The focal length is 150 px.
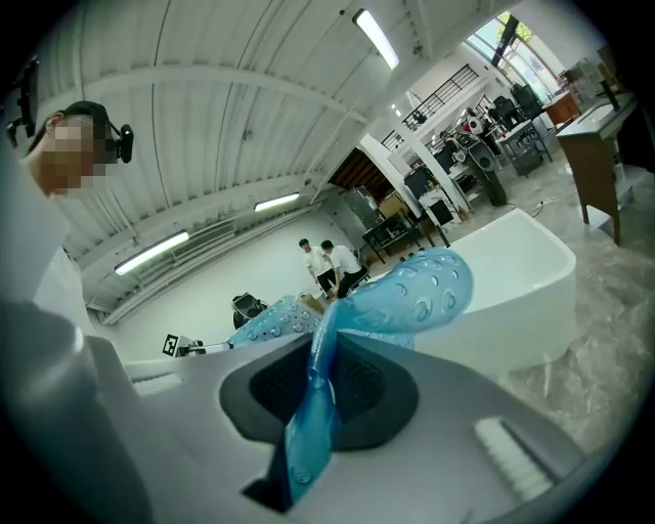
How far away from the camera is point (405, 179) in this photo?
12.394 ft

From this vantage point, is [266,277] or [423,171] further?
[266,277]

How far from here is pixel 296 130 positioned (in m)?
2.613

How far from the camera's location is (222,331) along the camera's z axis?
342.1 centimetres

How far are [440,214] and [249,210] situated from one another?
4.614 meters

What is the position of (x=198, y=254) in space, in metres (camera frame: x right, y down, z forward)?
(-3.159, -0.049, 3.258)

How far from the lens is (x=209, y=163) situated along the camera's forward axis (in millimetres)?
1955

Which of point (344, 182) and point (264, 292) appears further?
point (344, 182)

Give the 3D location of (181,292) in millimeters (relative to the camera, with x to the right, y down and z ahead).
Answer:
(-3789, 957, 3205)

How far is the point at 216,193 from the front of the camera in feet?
8.586

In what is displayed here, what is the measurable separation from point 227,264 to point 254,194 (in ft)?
7.069

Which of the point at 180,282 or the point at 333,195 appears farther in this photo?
the point at 333,195

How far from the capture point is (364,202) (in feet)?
15.550

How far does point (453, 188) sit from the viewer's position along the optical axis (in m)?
2.785

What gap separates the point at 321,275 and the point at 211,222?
10.453 feet

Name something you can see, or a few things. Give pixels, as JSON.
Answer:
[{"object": "mat", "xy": [312, 431]}, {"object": "tub", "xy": [517, 271]}]

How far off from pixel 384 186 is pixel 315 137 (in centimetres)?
321.6

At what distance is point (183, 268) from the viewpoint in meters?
3.005
